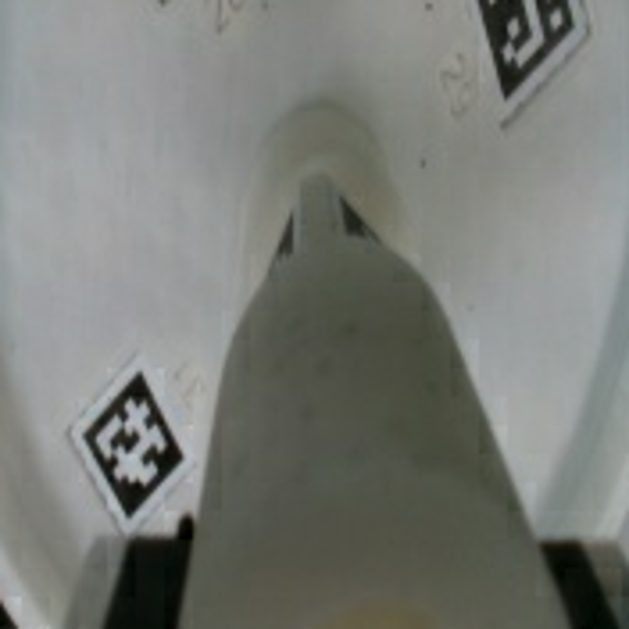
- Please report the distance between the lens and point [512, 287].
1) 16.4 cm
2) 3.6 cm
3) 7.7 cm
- 1
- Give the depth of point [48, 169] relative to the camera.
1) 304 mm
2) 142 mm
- 2
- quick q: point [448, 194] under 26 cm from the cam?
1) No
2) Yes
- 2
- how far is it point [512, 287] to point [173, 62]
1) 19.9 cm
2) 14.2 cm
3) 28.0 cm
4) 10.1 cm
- 4
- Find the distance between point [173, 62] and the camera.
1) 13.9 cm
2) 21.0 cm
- 1
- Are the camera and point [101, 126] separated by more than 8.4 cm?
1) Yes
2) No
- 1
